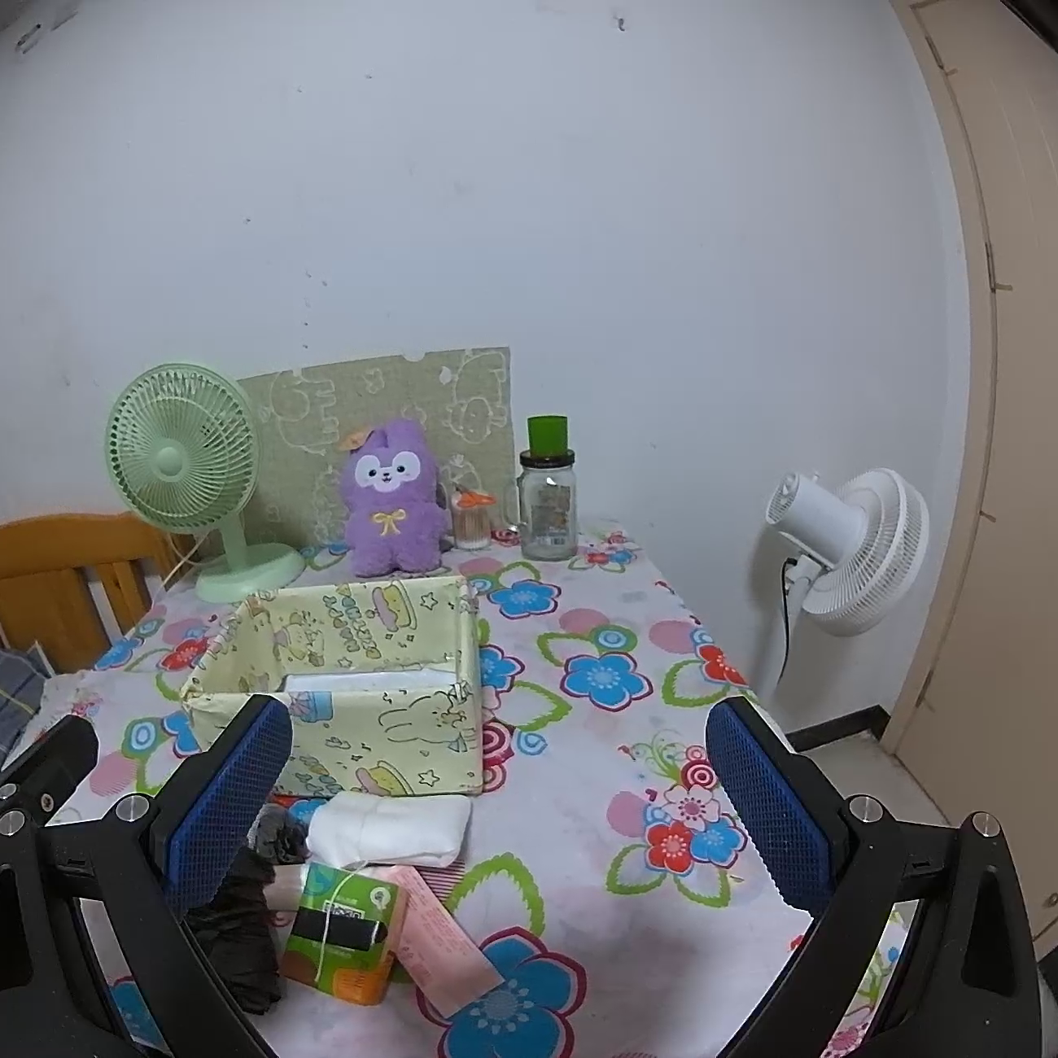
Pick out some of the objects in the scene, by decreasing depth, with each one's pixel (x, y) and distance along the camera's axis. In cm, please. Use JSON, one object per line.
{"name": "purple plush toy", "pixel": [388, 484], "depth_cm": 65.0}
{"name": "glass jar", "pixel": [546, 484], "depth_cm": 63.1}
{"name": "white fan", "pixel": [861, 546], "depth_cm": 62.4}
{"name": "green fan", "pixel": [182, 441], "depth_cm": 48.2}
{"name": "black cloth", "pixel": [280, 838], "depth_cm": 24.8}
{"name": "white folded cloth", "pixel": [353, 830], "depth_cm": 24.6}
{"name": "green square box", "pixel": [360, 977], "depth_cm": 17.1}

